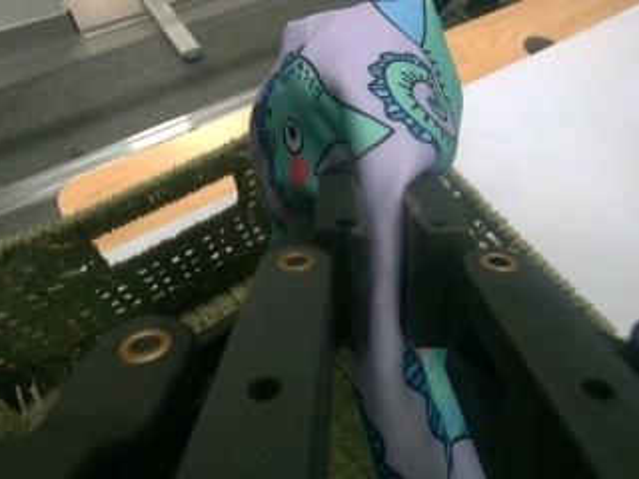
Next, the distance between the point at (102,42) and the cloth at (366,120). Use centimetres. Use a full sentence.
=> The 3D distance between the point at (102,42) and the cloth at (366,120) comes to 163 centimetres.
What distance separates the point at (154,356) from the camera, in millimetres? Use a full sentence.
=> Looking through the camera, the point at (154,356) is about 63 millimetres away.
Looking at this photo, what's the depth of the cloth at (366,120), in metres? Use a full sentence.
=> The range from the camera to the cloth at (366,120) is 0.10 metres.
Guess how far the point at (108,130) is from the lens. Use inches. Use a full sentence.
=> Measured from the camera, the point at (108,130) is 49 inches away.
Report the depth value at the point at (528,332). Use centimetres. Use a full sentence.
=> The z-distance from the camera to the point at (528,332) is 6 centimetres.
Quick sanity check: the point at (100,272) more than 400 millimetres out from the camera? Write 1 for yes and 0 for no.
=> 0
